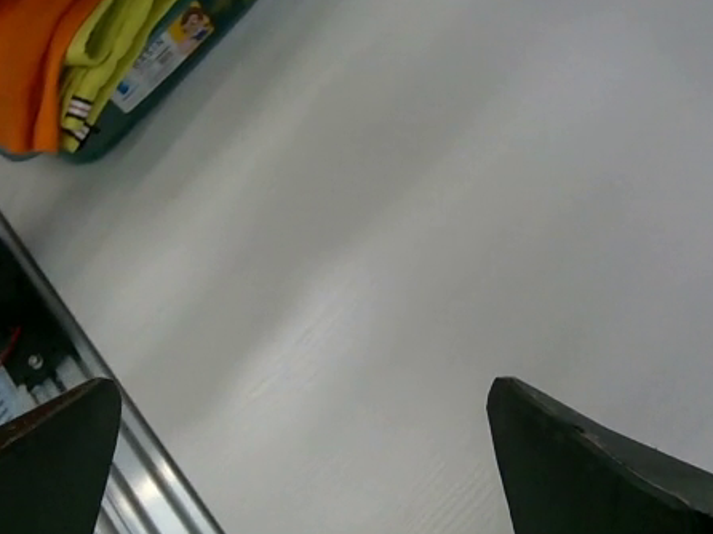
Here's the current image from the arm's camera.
Camera-to-surface at (269, 301) range? Roughly is fine.

53 centimeters

Looking at this photo, what's the depth of the surface at (389, 91)? Roughly is fine.

57 centimeters

From where this photo was taken, how far away is the surface at (641, 80)? Roughly is fine.

50 centimeters

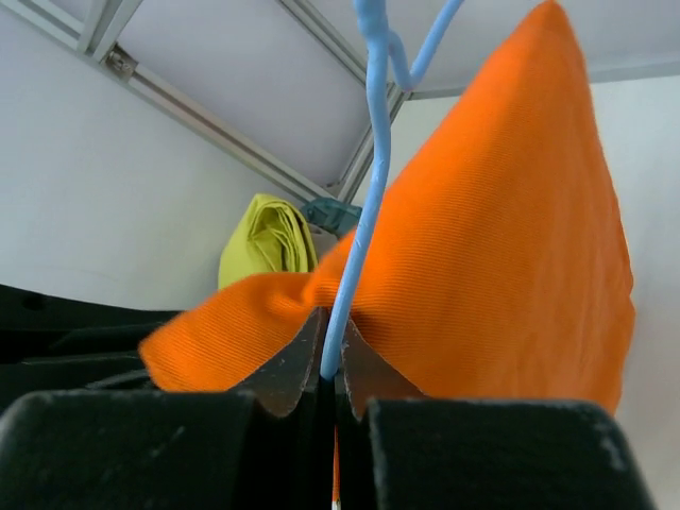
Camera-to-surface at (147, 278) range? Roughly is fine.

71 centimeters

Looking at this photo, what's the depth of the surface at (170, 56)? Roughly is fine.

65 centimeters

From where this photo was taken, how far away is the surface at (616, 138)? Roughly is fine.

50 centimeters

